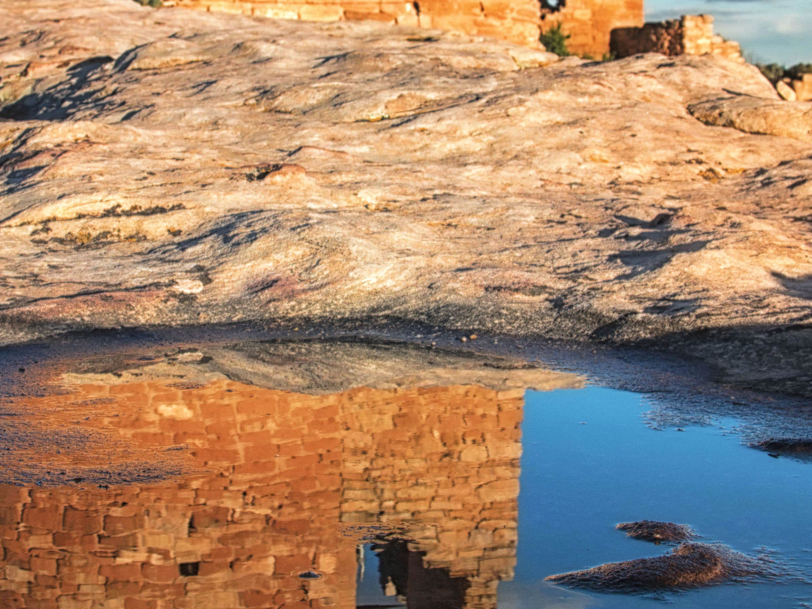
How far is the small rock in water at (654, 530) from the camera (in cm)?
291.8
